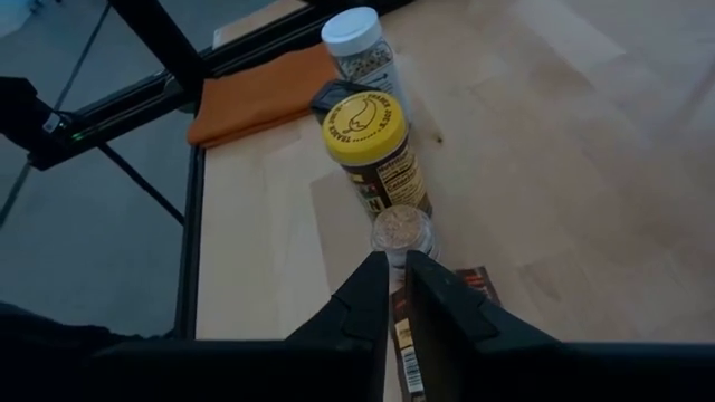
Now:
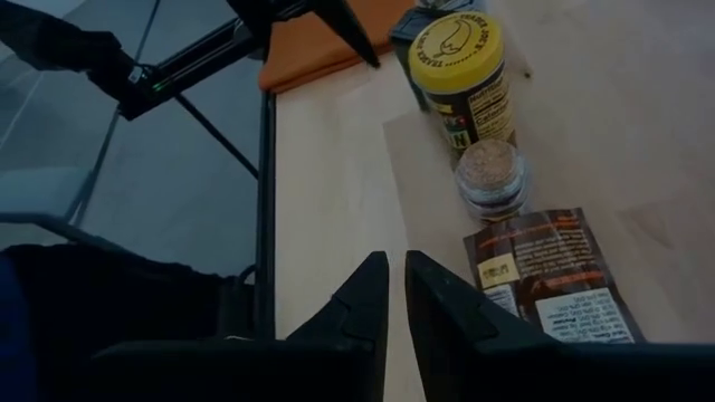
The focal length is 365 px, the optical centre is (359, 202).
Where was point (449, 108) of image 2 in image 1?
[360, 178]
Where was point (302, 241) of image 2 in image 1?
[224, 303]
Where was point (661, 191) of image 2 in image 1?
[550, 249]
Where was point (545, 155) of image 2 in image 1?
[455, 216]
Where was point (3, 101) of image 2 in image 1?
out of view
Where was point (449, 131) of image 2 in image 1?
[364, 196]
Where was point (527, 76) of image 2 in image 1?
[440, 141]
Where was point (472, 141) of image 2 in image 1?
[385, 205]
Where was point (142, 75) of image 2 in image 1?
[60, 124]
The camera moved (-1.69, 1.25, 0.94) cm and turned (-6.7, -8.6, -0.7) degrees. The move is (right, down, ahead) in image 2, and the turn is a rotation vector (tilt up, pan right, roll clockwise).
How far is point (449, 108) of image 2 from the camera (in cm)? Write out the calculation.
In image 1: (360, 178)
Lens distortion: small
Corrected for the turn = (360, 178) rotated by (6.7, 8.6, 0.7) degrees = (416, 134)
Shift in x = 416 - 449 = -33 px
Pixels from centre = 416 - 359 = 57 px
Depth = (focal length * move right - pixels from centre * move ahead) / shift = (365 * (-1.69) - 57 * 0.94) / (-33) = (-616.85 - 53.58) / (-33) = -670.43 / (-33) = 20.3 cm
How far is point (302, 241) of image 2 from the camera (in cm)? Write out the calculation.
In image 1: (224, 303)
Lens distortion: small
Corrected for the turn = (224, 303) rotated by (6.7, 8.6, 0.7) degrees = (285, 254)
Shift in x = 285 - 302 = -17 px
Pixels from centre = 285 - 359 = -74 px
Depth = (focal length * move right - pixels from centre * move ahead) / shift = (365 * (-1.69) - (-74) * 0.94) / (-17) = (-616.85 - (-69.56)) / (-17) = -547.29 / (-17) = 32.2 cm
